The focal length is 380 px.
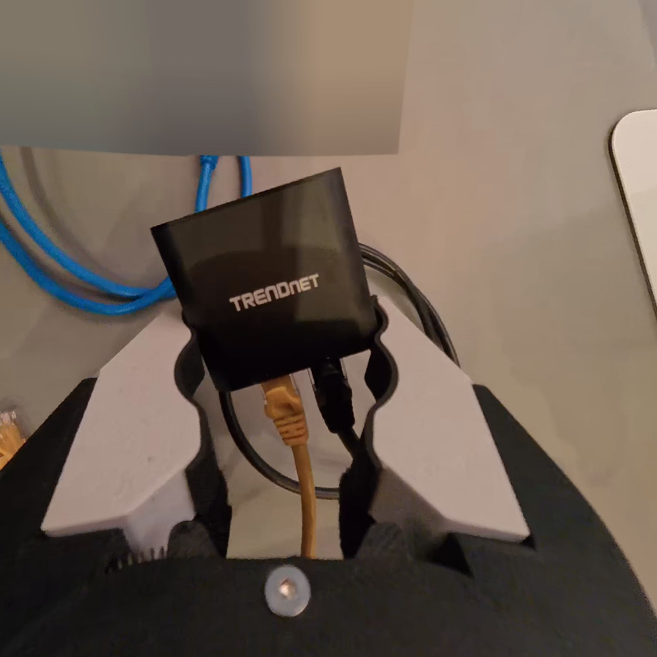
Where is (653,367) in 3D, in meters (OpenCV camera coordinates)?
(0.214, 0.027, 0.283)

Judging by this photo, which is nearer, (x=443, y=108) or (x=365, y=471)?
(x=365, y=471)

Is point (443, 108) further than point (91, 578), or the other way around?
point (443, 108)

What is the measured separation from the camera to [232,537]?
198mm

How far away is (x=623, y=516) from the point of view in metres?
0.262

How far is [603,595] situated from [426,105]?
27.9 cm

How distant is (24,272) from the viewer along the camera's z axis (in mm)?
185

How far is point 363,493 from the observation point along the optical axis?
0.263ft

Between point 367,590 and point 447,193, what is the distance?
9.96 inches

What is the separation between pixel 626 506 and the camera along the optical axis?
26.3 cm

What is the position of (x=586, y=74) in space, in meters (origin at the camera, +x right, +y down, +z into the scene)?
(0.184, -0.185, 0.303)

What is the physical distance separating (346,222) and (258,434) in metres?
0.145

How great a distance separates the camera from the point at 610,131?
0.301m

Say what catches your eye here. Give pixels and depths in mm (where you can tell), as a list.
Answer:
- table (518,125): 282 mm
- switch (269,275): 101 mm
- orange cord (305,485)

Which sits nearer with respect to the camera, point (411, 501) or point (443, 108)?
point (411, 501)

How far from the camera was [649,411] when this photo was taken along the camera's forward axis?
0.277 metres

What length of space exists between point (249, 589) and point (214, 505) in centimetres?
16.9

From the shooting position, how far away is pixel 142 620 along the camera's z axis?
0.044m
